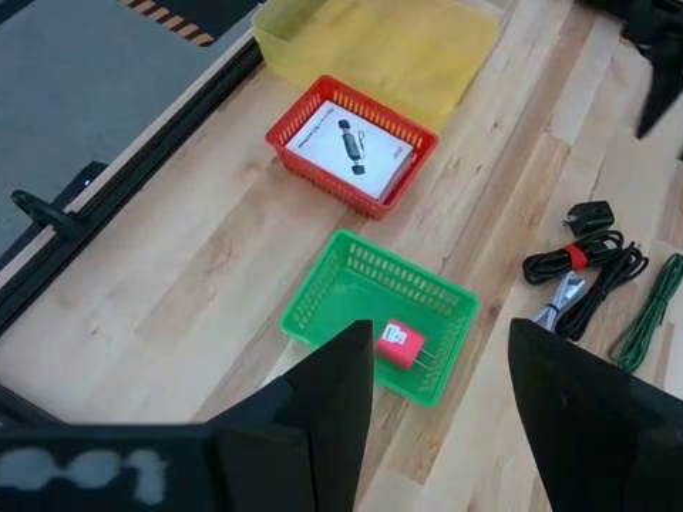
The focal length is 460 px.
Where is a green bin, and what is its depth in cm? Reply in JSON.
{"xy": [364, 285], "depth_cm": 48.3}
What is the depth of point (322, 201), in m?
0.516
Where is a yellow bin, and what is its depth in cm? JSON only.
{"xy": [406, 49], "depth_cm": 63.1}
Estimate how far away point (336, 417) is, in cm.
6.7
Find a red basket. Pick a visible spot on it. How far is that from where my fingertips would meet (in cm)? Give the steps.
Where the fingertips would meet: pixel (447, 341), depth ≈ 11.0 cm
Red basket: pixel (326, 91), depth ≈ 52.5 cm
Forward = object depth - fingertip depth = 52.5 - 11.0 = 41.5 cm
Right of the fingertips ≈ -9.9 cm
Down from the fingertips ≈ -21.2 cm
Distance = √(forward² + right² + down²) = √(41.5² + (-9.9)² + (-21.2)²) = 47.6 cm
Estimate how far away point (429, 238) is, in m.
0.518
